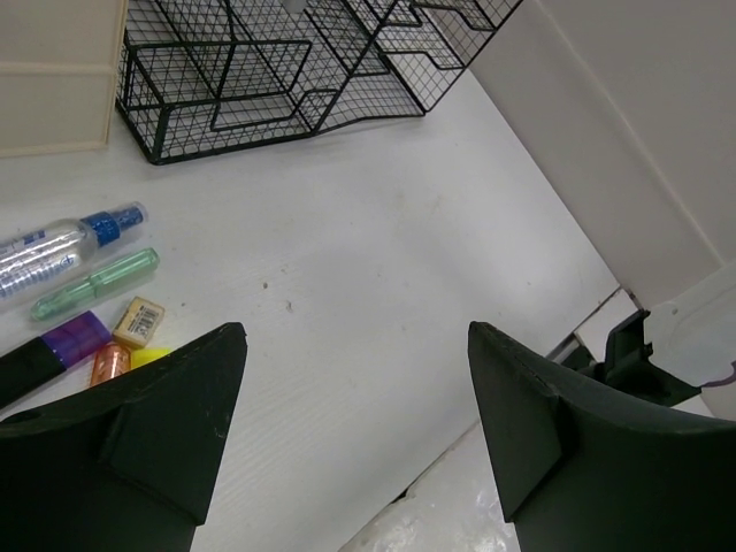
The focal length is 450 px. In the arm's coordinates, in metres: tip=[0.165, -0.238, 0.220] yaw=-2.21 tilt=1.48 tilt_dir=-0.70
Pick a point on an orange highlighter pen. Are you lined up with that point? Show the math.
Orange highlighter pen: at (113, 357)
Going straight down, the gripper lands at: (204, 453)
Gap right in the image ≈ -0.071 m
Gap up in the image ≈ 0.051 m
Image right, in the arm's axes = (cos(yaw), sin(yaw)) = (cos(-2.21), sin(-2.21)) = (-0.597, -0.803)
Image up, in the arm's axes = (-sin(yaw), cos(yaw)) = (0.803, -0.597)
Move = gap right × image right + gap up × image up = -0.071 × (-0.597, -0.803) + 0.051 × (0.803, -0.597) = (0.083, 0.027) m
Goal = tip + move = (0.165, -0.238) + (0.083, 0.027) = (0.248, -0.211) m
Length of the move = √(0.083² + 0.027²) = 0.087 m
Lined up (within 0.02 m)? 0.087 ≥ 0.02, so no
